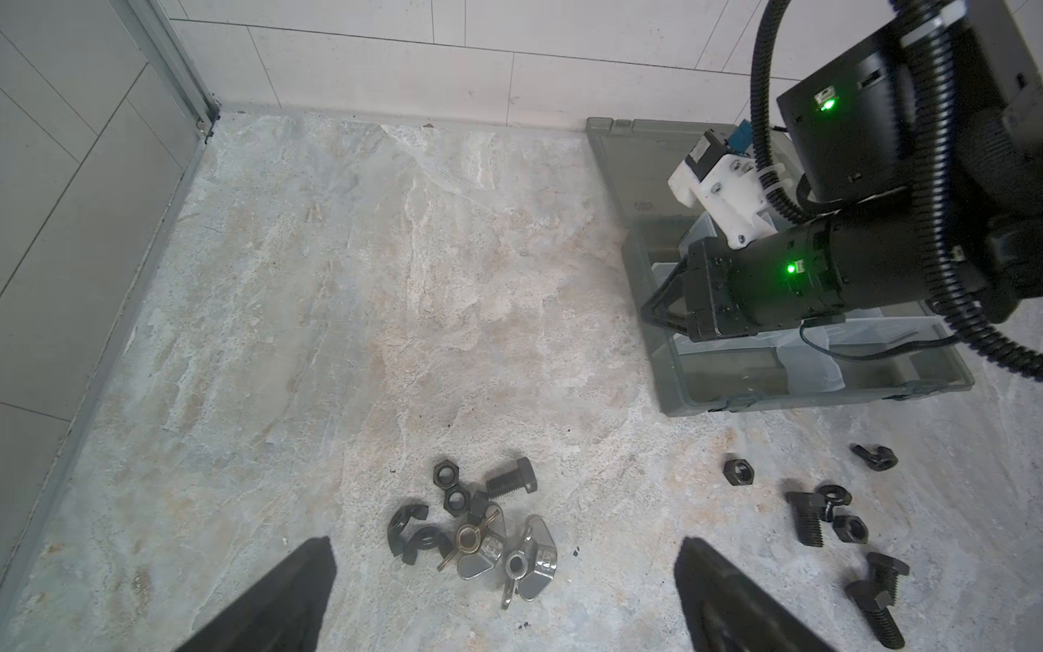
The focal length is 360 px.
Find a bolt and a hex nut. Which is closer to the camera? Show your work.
Bolt: pixel (519, 478), depth ≈ 30.1 cm
Hex nut: pixel (736, 467), depth ≈ 33.5 cm
Comparison: 30.1 < 33.5
Closer to the camera: bolt
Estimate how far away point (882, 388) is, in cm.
35.0
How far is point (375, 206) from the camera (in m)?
0.420
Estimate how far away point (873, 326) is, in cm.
35.8
